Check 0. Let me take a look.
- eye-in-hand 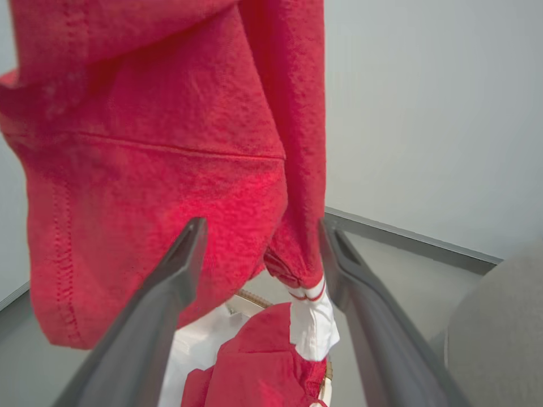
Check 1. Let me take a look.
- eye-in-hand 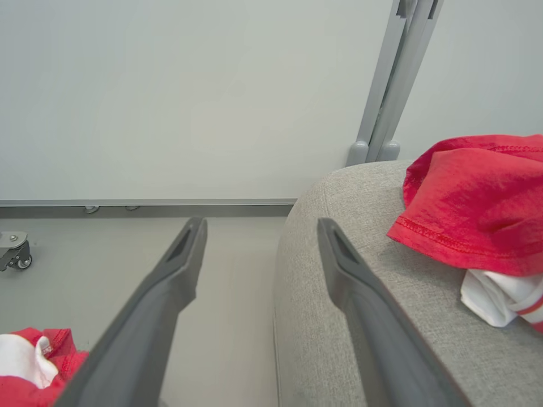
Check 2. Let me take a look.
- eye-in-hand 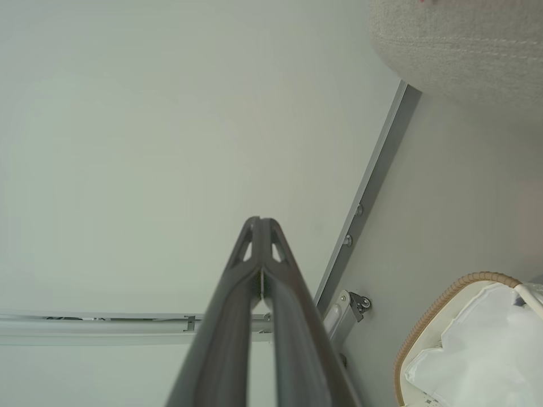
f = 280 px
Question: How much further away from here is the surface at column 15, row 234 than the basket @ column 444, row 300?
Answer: Roughly 22.2cm

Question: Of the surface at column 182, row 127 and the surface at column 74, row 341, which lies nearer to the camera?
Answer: The surface at column 182, row 127

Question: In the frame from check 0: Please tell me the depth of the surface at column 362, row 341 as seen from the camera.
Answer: Roughly 7.0cm

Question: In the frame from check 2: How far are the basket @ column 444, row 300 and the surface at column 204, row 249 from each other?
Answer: Roughly 55.7cm

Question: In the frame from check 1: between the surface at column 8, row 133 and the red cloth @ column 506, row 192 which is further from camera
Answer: The surface at column 8, row 133

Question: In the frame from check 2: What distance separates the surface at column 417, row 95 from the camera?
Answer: Roughly 67.4cm

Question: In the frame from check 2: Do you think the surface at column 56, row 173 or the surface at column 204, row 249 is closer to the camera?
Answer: The surface at column 56, row 173

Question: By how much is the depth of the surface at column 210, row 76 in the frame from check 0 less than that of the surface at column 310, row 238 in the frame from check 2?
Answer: 68.5cm

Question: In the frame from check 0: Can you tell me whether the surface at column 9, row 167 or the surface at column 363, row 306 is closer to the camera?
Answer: The surface at column 363, row 306

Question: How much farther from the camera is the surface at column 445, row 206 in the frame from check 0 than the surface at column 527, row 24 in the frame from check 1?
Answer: 15.3cm

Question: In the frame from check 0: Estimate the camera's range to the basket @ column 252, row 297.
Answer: Roughly 43.7cm

